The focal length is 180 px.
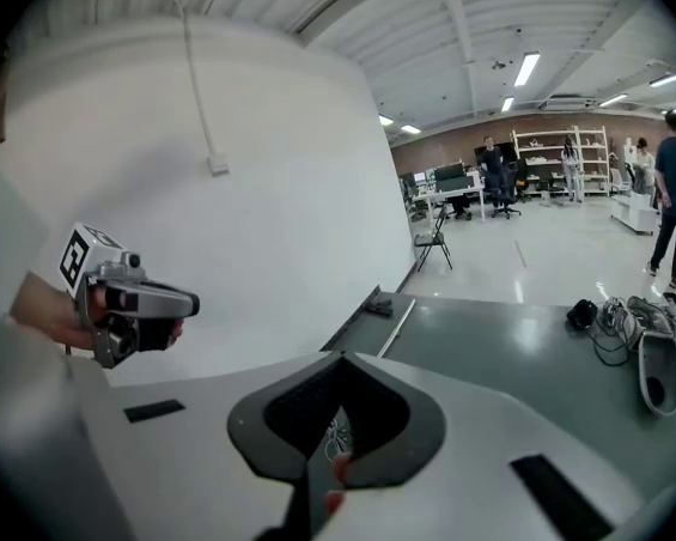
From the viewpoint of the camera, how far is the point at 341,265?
4.492 ft

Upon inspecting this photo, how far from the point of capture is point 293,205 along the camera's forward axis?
3.450 ft

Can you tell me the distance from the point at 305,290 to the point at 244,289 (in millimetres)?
383

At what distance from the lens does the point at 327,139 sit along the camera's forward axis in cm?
120.7

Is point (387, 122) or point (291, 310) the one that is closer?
point (291, 310)

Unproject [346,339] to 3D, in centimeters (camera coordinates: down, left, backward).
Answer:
(53.0, -6.1, -134.5)

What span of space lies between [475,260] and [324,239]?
86.15 inches

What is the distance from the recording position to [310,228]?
1.150 m

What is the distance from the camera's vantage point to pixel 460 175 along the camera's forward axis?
2.975m

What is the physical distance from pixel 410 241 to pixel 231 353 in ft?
7.642

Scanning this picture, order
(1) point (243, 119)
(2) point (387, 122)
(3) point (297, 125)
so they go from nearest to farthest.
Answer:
(1) point (243, 119), (3) point (297, 125), (2) point (387, 122)

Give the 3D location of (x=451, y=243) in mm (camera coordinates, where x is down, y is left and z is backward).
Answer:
(-471, -2011, -2848)

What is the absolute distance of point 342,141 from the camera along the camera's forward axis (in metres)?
1.329

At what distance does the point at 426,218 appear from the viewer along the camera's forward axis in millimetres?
4344

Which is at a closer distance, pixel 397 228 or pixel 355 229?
pixel 355 229

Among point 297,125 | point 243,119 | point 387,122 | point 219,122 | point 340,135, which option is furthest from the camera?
point 387,122

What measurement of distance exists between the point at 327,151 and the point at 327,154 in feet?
0.106

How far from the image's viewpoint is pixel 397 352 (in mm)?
1083

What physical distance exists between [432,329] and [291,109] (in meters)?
1.798

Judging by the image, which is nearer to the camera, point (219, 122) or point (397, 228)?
point (219, 122)

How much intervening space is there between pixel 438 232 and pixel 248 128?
7.477 feet

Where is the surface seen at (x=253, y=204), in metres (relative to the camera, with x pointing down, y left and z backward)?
(-0.345, 0.448, -0.872)

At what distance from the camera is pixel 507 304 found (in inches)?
39.49
